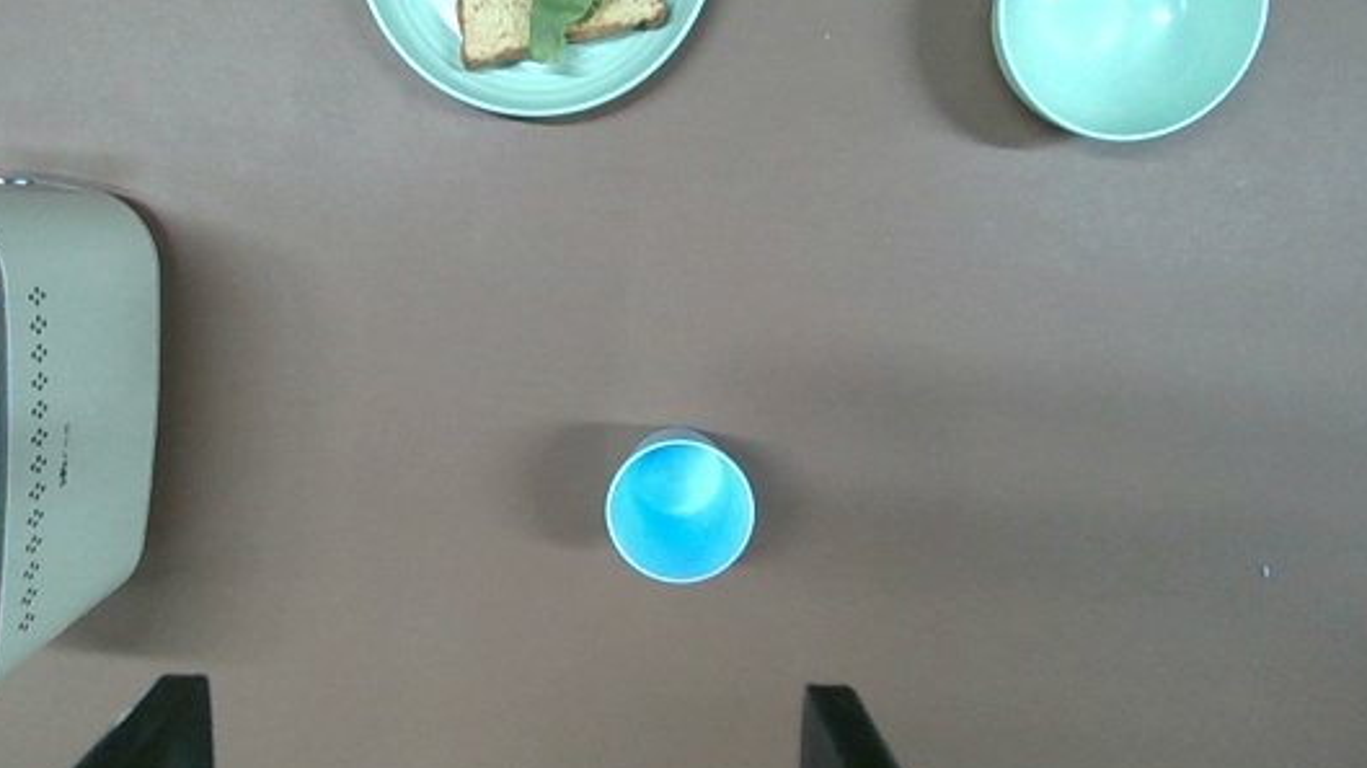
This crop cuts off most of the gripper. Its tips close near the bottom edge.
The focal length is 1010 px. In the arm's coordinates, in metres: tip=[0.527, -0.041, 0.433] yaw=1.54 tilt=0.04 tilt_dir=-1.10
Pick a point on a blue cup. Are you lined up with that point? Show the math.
Blue cup: pixel (680, 502)
Where the gripper would land: (582, 384)
Gap right in the picture ≈ 0.057 m
Gap up in the picture ≈ -0.069 m
Picture right, in the arm's axes = (cos(yaw), sin(yaw)) = (cos(1.54), sin(1.54)) = (0.031, 1.000)
Picture up, in the arm's axes = (-sin(yaw), cos(yaw)) = (-1.000, 0.031)
Move = gap right * picture right + gap up * picture up = 0.057 * (0.031, 1.000) + (-0.069) * (-1.000, 0.031) = (0.071, 0.055) m
Goal = tip + move = (0.527, -0.041) + (0.071, 0.055) = (0.598, 0.014) m
Length of the move = sqrt(0.071^2 + 0.055^2) = 0.090 m
Lined up (within 0.02 m)? 0.090 >= 0.02, so no
